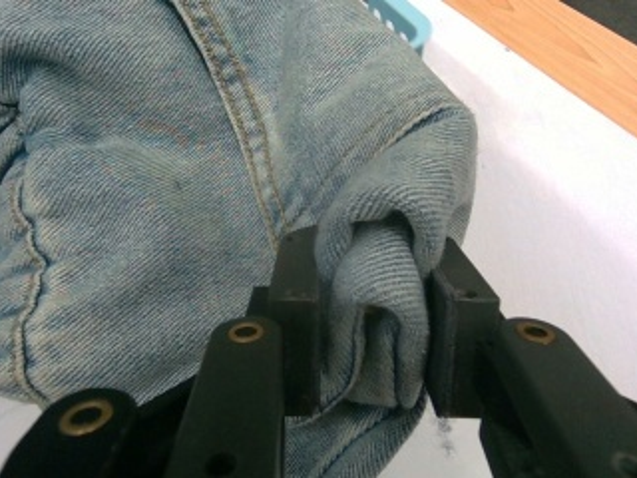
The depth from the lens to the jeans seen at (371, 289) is 3.0 inches.
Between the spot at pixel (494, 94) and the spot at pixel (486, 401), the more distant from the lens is the spot at pixel (494, 94).
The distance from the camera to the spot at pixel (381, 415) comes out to 3.4 inches.
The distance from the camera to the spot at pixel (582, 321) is 9.3 inches.
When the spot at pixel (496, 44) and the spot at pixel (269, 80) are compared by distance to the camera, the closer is the spot at pixel (269, 80).
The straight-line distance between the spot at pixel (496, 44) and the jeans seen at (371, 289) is 13.7 inches.
